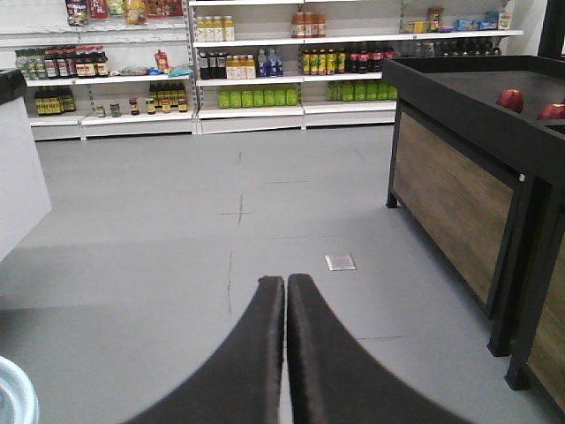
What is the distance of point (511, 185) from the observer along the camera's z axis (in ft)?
3.937

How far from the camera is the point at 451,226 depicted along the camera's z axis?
5.265 ft

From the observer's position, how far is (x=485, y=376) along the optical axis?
129.2 centimetres

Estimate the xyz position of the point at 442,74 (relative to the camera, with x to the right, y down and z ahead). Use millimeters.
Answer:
(752, -573, 2036)

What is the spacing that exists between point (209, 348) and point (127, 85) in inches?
120.91

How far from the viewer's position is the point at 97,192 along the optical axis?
2651 mm

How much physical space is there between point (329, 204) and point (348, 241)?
0.408 meters

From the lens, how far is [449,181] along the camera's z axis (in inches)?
62.71

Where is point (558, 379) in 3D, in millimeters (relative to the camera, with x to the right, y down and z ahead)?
(668, 436, 1055)

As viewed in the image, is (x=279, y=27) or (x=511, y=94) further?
(x=279, y=27)

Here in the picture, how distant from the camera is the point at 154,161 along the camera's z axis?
3136mm

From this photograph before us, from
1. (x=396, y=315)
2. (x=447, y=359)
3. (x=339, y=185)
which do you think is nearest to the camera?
(x=447, y=359)

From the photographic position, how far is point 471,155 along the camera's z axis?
1.385 meters

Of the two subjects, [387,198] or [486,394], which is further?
[387,198]

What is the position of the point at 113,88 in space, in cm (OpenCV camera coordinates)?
(-147.2, -96.6, 388.2)

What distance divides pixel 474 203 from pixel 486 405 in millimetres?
596

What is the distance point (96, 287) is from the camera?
176.2 cm

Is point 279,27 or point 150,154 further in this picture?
point 279,27

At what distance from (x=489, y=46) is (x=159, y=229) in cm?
324.7

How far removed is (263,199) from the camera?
2.484 meters

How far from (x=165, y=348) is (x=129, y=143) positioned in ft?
8.094

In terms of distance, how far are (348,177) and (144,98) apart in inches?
85.35

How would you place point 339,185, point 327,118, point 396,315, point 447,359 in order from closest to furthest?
point 447,359
point 396,315
point 339,185
point 327,118
